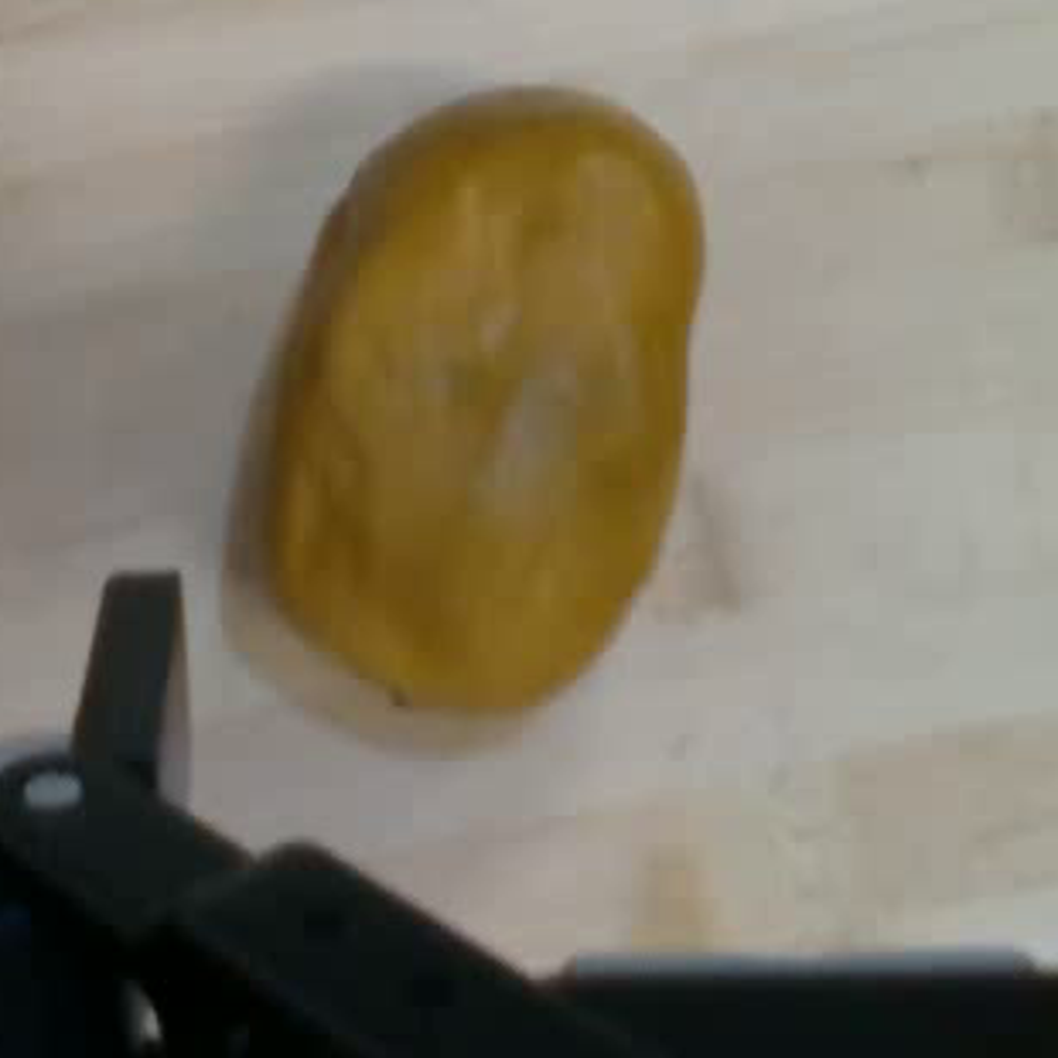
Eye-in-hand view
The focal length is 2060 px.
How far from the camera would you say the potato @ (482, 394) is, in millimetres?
285mm
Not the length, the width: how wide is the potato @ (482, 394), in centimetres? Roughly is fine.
6cm
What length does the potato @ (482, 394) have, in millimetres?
92mm
